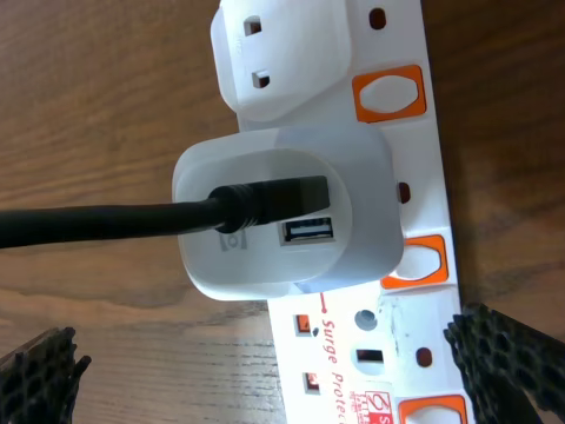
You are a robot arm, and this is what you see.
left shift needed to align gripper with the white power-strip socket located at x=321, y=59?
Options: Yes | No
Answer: No
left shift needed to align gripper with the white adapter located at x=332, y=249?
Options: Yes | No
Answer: No
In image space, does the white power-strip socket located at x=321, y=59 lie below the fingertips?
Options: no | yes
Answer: no
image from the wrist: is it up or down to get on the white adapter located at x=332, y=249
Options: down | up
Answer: up
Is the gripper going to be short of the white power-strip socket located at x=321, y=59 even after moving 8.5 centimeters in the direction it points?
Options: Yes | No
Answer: No
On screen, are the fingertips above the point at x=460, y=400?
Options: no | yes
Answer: yes
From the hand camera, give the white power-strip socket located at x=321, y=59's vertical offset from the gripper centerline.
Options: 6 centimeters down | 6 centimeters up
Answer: 6 centimeters up
